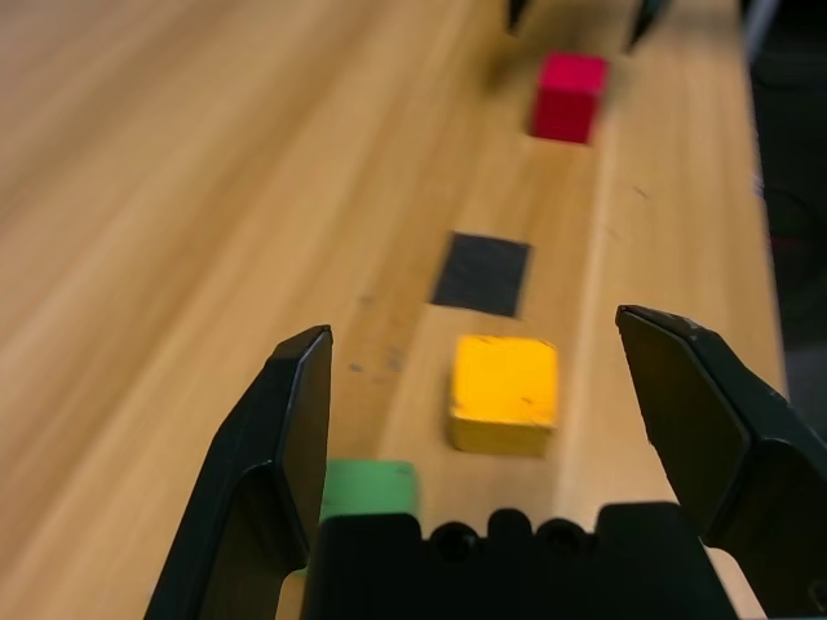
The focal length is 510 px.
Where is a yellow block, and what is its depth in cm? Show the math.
Pixel: (505, 395)
Endpoints: (500, 453), (507, 336)
Size in the image = √((507 − 500)² + (453 − 336)²) = 117 px
Real size ≈ 5.1 cm
Depth = focal length × real size / size in the image = 510 × 5.1 / 117 = 22.2 cm
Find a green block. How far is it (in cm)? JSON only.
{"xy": [368, 492], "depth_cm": 18.7}
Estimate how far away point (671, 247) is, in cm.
28.6
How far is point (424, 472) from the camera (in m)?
0.227
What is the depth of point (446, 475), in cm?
22.6
